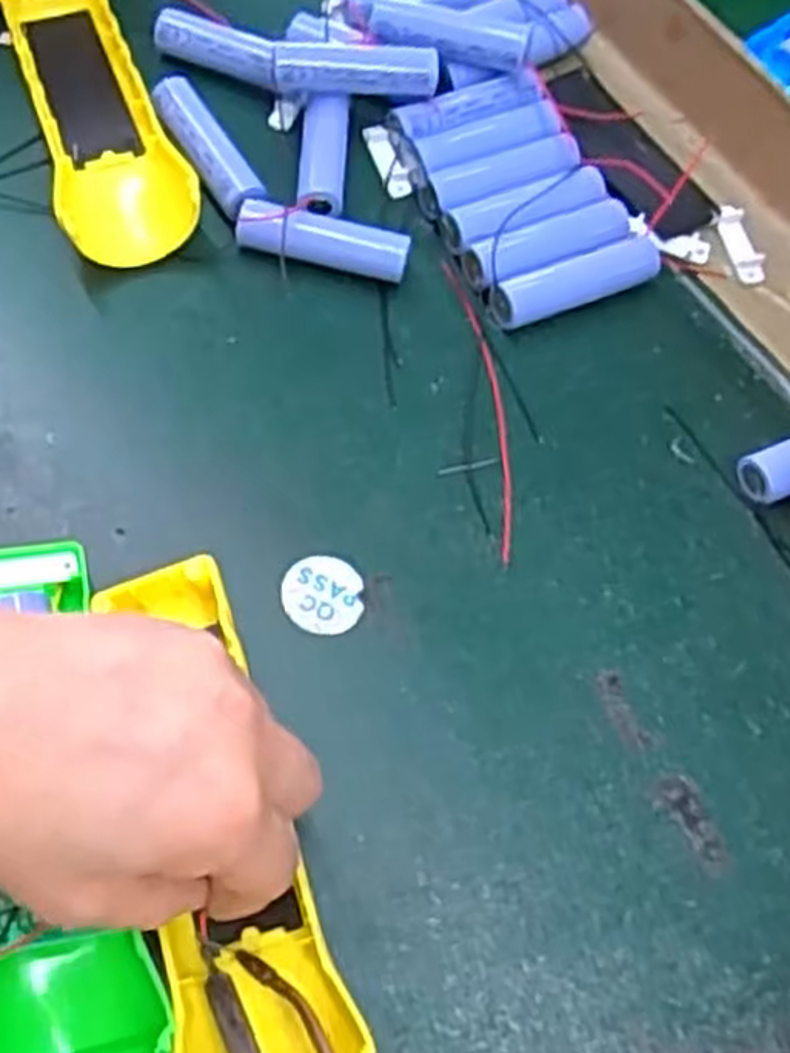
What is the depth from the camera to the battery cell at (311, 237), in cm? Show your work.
Edges: (234, 221), (408, 263)
True size parallel to the image plane ≈ 6.8 cm
Size in the image = √((408 − 234)² + (263 − 221)²) = 179 px
Focal length ≈ 1060 px
Depth = focal length × true size ÷ size in the image = 1060 × 6.8 ÷ 179 = 40.3 cm
